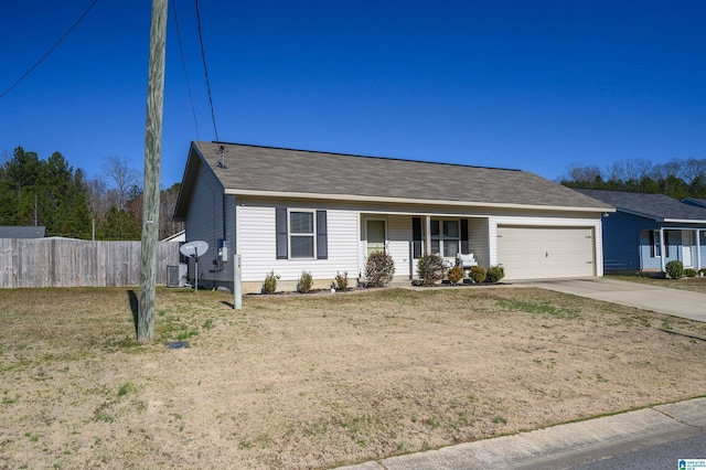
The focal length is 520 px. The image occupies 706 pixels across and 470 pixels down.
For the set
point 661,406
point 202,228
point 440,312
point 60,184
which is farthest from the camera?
point 60,184

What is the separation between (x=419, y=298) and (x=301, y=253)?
12.7ft

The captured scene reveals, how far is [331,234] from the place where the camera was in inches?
614

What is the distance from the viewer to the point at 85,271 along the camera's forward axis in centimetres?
1911

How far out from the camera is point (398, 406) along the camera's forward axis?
5422 millimetres

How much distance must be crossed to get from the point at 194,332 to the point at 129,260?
1315 cm

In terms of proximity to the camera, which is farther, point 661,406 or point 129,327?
point 129,327

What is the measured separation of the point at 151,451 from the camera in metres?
4.28

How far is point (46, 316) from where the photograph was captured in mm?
9594

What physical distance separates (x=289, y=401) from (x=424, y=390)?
1.53 m

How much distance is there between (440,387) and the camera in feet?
19.7

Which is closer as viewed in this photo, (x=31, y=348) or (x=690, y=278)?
(x=31, y=348)

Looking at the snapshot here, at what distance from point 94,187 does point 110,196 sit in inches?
156

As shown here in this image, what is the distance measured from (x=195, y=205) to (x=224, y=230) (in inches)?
177

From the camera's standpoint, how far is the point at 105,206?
5831 cm

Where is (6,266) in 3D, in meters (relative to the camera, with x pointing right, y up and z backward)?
(-11.79, -1.07, -17.81)

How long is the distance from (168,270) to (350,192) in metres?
8.02

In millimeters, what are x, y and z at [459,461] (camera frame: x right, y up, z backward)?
(892, -1899, -4391)

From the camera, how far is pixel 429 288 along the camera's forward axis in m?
15.3

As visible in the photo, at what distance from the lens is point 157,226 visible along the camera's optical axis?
7.49 meters

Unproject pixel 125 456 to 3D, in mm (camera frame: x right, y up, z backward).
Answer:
(-1816, -1763, -4180)

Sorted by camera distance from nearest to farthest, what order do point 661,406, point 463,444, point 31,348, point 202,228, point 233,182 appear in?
point 463,444
point 661,406
point 31,348
point 233,182
point 202,228
